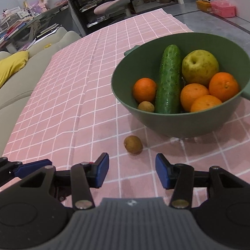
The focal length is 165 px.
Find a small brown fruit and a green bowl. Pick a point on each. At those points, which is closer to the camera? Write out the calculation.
Small brown fruit: pixel (133, 144), depth ≈ 21.8 cm
Green bowl: pixel (190, 123), depth ≈ 15.6 cm
Depths: 15.6 < 21.8
Closer: green bowl
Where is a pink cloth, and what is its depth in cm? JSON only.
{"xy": [64, 106], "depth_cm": 38.0}
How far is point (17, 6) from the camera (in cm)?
160.0
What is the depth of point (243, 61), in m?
0.180
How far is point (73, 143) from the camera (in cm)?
28.5
